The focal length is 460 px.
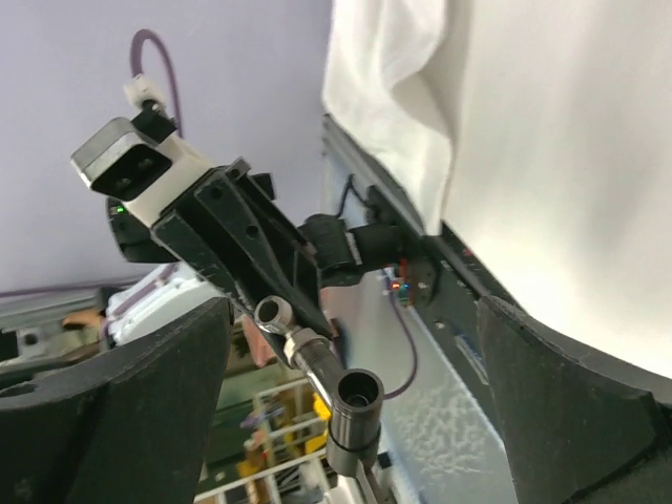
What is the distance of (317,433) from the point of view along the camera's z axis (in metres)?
4.576

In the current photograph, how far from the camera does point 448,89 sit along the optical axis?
44.5 cm

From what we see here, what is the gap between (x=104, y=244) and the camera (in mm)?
823

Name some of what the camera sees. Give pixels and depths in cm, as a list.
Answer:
- faucets (354, 404): 22.1 cm

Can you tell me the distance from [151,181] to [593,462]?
11.03 inches

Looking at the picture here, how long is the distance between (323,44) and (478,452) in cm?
63.5

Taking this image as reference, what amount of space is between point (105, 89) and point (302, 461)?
146.73 inches

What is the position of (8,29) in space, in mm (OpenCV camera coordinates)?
(-407, -277, 583)

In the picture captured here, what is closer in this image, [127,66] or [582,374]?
[582,374]

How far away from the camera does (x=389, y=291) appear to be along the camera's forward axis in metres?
0.682

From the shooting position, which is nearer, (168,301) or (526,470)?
(526,470)

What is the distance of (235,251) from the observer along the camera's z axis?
0.288 meters

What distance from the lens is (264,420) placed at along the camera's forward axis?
4.682 metres

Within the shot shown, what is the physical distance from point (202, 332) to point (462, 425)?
0.516m

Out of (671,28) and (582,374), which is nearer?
(582,374)

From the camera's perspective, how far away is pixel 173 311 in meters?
0.502

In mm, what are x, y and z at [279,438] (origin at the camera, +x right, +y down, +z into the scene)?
(-556, 1866, 4553)

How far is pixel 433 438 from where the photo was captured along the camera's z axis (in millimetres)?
653
